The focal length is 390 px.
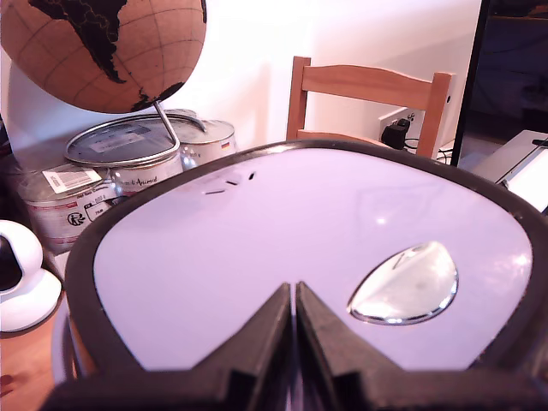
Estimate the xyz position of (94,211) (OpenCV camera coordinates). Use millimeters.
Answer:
(-231, 10, 494)

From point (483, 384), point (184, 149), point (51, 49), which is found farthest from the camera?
point (184, 149)

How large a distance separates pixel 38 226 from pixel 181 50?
10.92 inches

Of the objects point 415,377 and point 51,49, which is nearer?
point 415,377

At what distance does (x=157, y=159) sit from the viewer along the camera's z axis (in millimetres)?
529

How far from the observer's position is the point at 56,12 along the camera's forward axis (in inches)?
14.97

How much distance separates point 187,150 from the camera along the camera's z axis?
57.3 cm

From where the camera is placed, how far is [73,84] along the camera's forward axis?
1.499 ft

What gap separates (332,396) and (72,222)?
484 millimetres

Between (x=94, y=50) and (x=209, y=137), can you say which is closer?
(x=94, y=50)

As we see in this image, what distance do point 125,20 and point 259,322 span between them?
40.4 centimetres

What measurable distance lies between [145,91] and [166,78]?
0.032 meters

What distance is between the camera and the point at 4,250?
0.415 meters

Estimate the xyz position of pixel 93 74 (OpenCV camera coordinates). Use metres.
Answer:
(-0.209, -0.147, 0.444)

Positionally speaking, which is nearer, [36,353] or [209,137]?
[36,353]

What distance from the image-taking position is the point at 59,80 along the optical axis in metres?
0.452

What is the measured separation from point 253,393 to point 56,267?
49.5cm

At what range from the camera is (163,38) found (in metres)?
0.444

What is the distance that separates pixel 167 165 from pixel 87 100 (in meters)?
0.126

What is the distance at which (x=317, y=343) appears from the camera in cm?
9.0

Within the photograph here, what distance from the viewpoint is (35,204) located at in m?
0.459

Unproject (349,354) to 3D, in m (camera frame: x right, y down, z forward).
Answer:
(0.016, 0.033, 0.084)

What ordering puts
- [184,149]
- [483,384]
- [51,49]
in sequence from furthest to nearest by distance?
[184,149]
[51,49]
[483,384]
